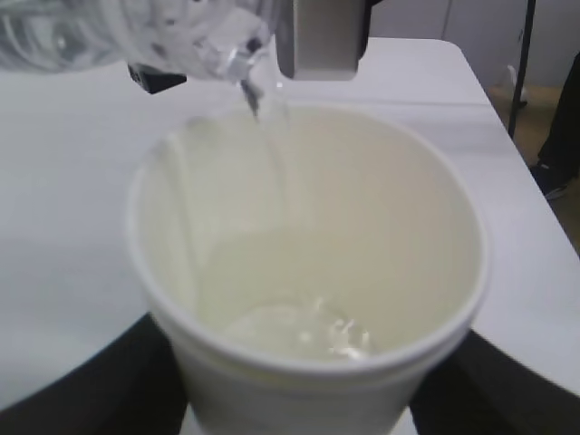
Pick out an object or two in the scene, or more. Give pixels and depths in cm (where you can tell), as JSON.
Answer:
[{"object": "dark floor", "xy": [573, 215], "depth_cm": 131.0}, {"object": "paper cup", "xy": [308, 273]}]

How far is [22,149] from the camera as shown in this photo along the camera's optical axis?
336 mm

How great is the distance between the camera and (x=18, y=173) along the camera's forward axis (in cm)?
31.2

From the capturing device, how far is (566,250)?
252 millimetres

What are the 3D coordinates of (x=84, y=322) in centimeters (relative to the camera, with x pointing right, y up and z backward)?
(-9.9, -5.7, -21.6)

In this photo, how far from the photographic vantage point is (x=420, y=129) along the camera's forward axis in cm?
35.7

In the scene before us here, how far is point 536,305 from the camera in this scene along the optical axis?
22.3cm

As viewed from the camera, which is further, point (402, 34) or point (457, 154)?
point (402, 34)

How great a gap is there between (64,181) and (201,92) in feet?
0.502

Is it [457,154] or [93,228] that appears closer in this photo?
[93,228]

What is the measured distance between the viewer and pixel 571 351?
0.203 metres

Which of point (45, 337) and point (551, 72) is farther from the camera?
point (551, 72)

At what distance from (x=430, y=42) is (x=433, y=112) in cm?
16.2

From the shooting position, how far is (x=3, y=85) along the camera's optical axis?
42.2 centimetres

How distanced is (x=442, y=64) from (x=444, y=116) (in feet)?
0.354

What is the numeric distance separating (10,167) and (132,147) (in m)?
0.083

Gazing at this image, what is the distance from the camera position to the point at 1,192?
0.294 meters

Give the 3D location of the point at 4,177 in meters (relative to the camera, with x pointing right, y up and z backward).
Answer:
(-0.195, 0.017, -0.308)
